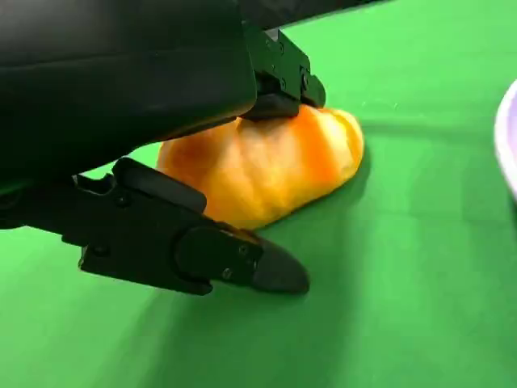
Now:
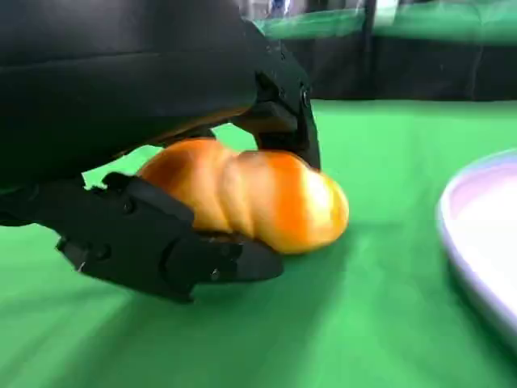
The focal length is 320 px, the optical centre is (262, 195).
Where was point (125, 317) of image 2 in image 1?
[167, 303]
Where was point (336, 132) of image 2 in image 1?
[380, 31]
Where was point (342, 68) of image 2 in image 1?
out of view
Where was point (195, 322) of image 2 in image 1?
[228, 303]
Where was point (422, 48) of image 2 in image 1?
out of view
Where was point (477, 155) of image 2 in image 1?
out of view
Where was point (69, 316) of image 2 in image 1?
[124, 307]
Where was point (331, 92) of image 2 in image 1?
out of view
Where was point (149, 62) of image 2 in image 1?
on the gripper
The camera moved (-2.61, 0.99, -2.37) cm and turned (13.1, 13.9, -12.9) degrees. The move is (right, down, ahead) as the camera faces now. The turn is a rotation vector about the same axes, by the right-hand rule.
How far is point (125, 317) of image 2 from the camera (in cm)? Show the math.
In image 1: (167, 303)
Lens distortion: small
With the camera's turn undone = (167, 303) rotated by (-13.1, -13.9, 12.9) degrees = (19, 372)
Shift in x = 19 - 125 = -106 px
Pixels from centre = 19 - 262 = -243 px
Depth = (focal length * move right - pixels from centre * move ahead) / shift = (320 * (-2.61) - (-243) * (-2.37)) / (-106) = (-835.2 - 575.91) / (-106) = -1411.11 / (-106) = 13.3 cm
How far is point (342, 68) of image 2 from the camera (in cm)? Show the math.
In image 1: out of view, so can't triangulate
Depth by eye ~ 73.9 cm
